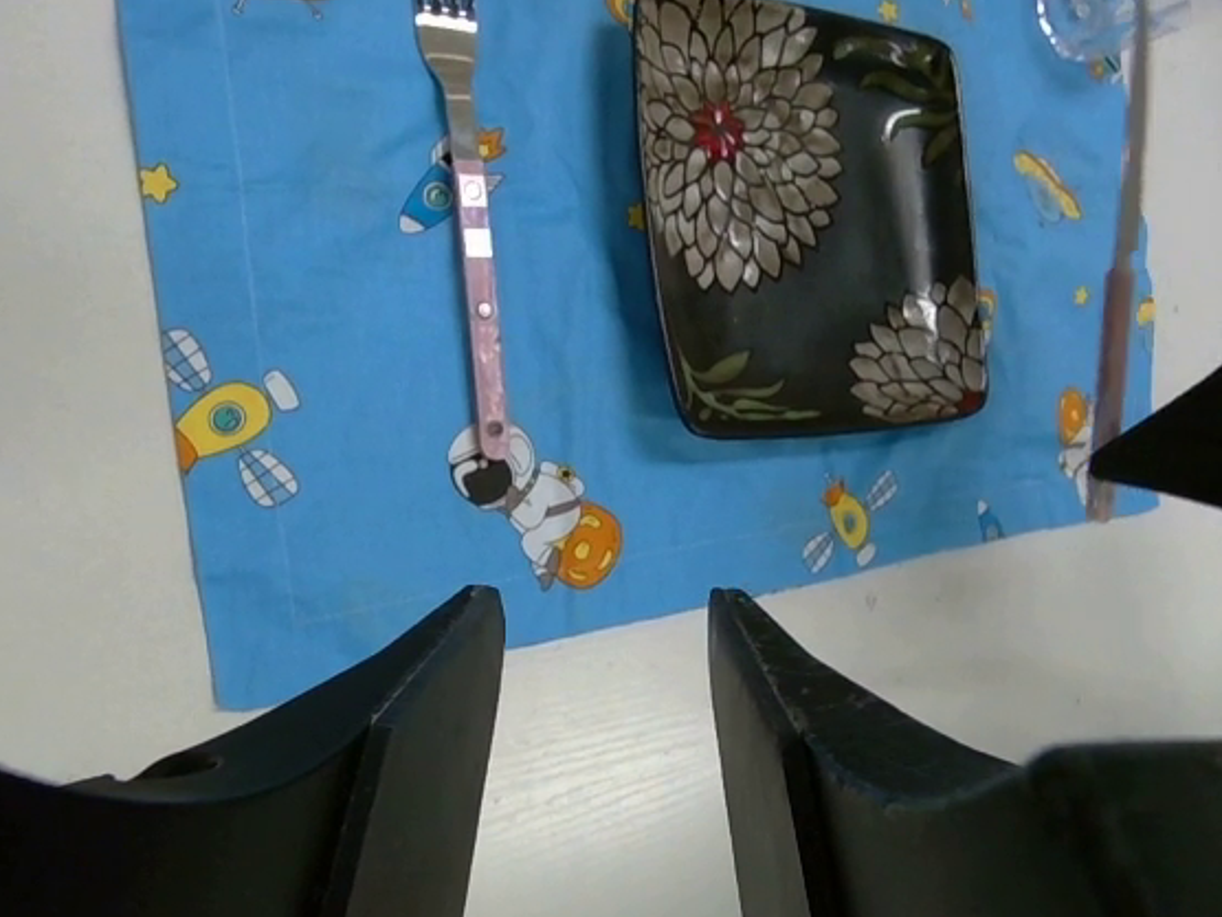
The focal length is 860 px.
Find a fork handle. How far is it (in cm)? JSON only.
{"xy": [469, 172], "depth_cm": 33.2}
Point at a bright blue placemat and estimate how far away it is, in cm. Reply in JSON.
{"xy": [289, 122], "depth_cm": 30.6}
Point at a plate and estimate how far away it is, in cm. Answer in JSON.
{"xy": [801, 144], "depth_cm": 40.5}
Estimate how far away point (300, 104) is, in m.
0.308
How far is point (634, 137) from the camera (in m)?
0.371
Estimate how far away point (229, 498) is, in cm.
29.7
